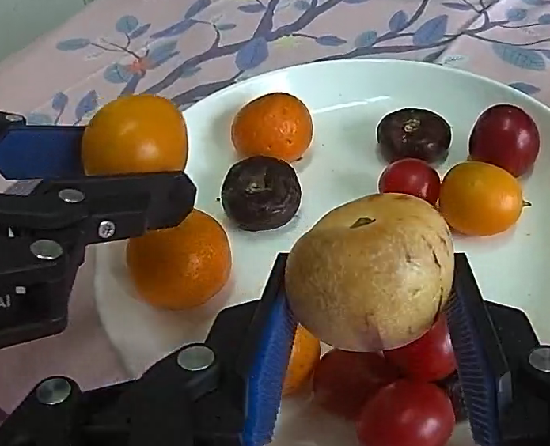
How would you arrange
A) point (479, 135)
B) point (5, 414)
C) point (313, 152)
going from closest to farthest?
point (5, 414) → point (479, 135) → point (313, 152)

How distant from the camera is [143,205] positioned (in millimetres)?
138

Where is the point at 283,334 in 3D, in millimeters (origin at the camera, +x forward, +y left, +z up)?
(108, -1, -25)

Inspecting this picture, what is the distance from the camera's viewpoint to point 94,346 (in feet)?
0.728

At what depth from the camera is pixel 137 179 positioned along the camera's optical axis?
5.47 inches

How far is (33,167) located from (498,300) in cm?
19.6

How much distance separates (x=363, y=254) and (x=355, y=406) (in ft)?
0.253

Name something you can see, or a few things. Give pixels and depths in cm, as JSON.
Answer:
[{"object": "tan fruit", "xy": [371, 274], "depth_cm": 10.7}]

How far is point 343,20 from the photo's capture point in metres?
0.410

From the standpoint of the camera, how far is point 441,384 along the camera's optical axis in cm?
15.6

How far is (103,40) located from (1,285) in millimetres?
444

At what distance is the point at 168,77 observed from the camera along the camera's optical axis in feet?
1.257

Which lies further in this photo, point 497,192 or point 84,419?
point 497,192

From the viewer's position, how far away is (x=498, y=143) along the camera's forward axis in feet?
0.749

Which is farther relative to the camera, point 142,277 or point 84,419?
point 142,277

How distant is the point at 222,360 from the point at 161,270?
11.7cm

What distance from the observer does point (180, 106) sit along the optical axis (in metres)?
0.344

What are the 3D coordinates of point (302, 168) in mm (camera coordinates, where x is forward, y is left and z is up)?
(279, -16, 31)
